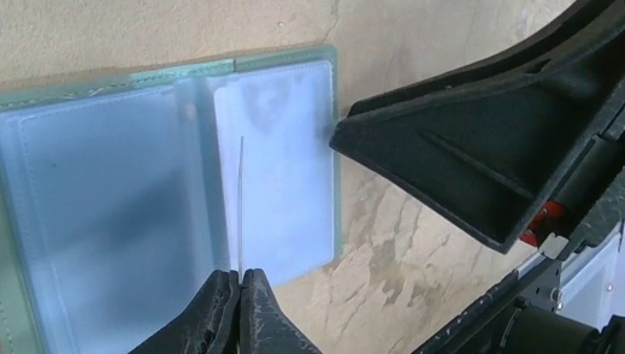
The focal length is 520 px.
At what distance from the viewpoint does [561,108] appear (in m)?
0.187

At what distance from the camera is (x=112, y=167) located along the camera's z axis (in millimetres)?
171

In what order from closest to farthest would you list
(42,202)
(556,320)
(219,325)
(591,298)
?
(219,325) → (42,202) → (556,320) → (591,298)

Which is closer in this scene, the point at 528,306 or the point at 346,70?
the point at 346,70

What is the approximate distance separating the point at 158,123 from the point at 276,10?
0.070m

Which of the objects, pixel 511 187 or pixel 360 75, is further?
pixel 360 75

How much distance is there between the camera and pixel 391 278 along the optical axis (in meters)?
0.318

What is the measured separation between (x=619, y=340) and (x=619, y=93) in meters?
0.267

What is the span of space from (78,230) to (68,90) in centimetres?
4.6

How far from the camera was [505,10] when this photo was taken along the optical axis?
347 mm

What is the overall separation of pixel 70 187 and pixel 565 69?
16.7 centimetres

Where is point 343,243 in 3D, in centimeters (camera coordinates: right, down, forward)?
(1.6, 3.5, 27.6)

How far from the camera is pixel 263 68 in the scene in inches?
8.31

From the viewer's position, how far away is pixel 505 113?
0.637ft

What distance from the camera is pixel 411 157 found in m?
0.215

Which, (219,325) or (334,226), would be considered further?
(334,226)

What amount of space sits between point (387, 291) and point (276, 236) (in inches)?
4.40

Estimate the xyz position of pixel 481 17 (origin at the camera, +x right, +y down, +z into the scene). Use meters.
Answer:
(0.102, -0.097, 0.327)

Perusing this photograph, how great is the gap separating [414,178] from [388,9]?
0.096 m

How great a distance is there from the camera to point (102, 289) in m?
0.177

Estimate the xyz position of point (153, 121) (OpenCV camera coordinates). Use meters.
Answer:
(-0.056, -0.020, 0.179)

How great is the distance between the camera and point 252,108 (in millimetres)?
208

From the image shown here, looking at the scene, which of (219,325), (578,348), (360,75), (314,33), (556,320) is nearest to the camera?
(219,325)
